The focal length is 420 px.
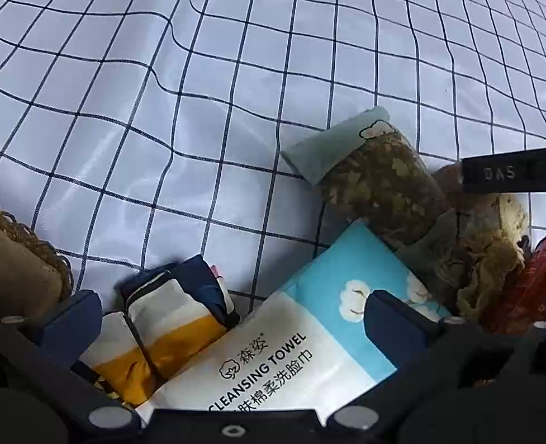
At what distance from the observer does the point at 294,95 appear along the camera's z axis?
27.5cm

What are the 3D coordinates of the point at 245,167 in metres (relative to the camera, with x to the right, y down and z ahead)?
(-0.017, -0.034, 0.258)

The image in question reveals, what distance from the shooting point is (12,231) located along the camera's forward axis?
0.142 metres

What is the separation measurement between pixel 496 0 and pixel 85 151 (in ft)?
1.429

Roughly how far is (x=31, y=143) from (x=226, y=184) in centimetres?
12.0

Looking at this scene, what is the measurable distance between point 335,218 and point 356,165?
37mm

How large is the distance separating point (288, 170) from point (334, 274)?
0.282 ft

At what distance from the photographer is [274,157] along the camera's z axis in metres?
0.261

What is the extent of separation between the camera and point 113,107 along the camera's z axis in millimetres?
219

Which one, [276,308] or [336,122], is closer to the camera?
[276,308]

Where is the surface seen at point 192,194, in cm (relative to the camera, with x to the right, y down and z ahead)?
(-4.8, -1.6, 24.7)

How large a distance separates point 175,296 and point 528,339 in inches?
5.99

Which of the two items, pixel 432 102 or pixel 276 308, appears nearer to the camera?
pixel 276 308

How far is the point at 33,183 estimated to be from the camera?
201 mm

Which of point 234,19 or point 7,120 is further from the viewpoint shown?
point 234,19

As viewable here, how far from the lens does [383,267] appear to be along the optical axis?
0.209 meters

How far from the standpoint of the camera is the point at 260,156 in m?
0.260

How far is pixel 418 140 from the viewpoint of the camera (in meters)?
0.283

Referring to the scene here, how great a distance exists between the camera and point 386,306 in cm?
12.2

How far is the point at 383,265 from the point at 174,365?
11.5 cm

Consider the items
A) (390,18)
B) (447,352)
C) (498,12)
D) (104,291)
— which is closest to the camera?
(447,352)

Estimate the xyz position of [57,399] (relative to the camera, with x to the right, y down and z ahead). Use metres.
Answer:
(-0.037, 0.032, 0.062)

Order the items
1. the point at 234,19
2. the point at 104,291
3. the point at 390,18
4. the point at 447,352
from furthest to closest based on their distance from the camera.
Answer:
the point at 390,18 → the point at 234,19 → the point at 104,291 → the point at 447,352
